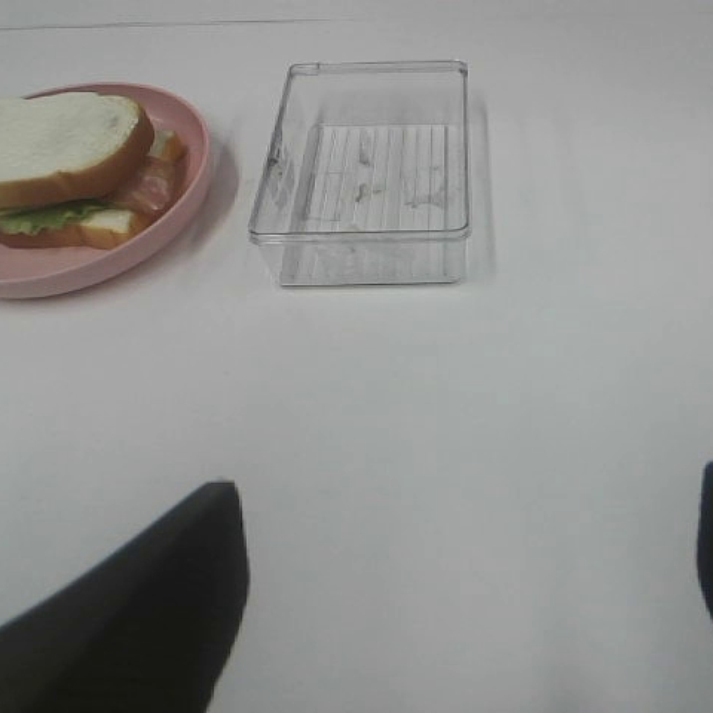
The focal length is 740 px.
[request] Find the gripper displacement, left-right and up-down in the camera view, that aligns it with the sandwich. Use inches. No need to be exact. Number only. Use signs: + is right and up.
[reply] (-9, 0)
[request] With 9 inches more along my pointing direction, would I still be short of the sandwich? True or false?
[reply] True
